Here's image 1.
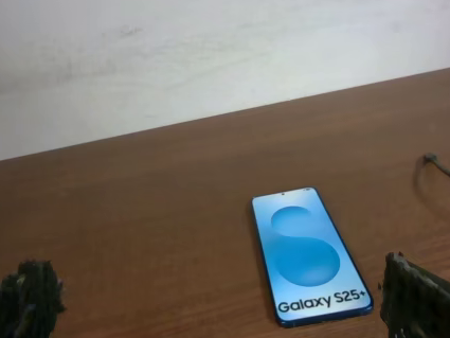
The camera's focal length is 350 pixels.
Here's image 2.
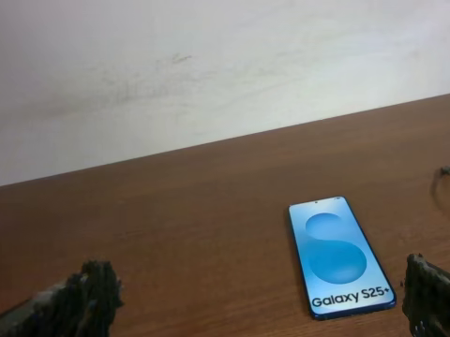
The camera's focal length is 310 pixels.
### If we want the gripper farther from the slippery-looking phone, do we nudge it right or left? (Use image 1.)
Left.

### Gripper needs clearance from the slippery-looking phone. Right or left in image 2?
Left.

